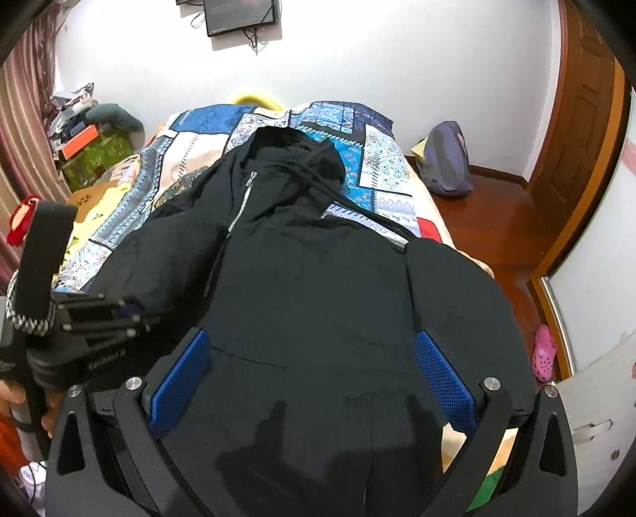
Operator: Let me know the depth of the blue patchwork quilt near (358, 159). In cm, please. Round it.
Robot: 52 cm
Operator: Which sits further from the lens, pixel (377, 346) or the purple bag near (447, 159)?
Robot: The purple bag near (447, 159)
Operator: What distance separates pixel (498, 236) from the camera? In cm, please. Round it.
Robot: 103 cm
Operator: Please give distance of the large black hooded jacket near (318, 286) from the purple bag near (447, 159). In cm, please. Round it.
Robot: 131 cm
Operator: Need depth of pixel (378, 310) from the camera. In cm, please. Round it.
Robot: 25 cm
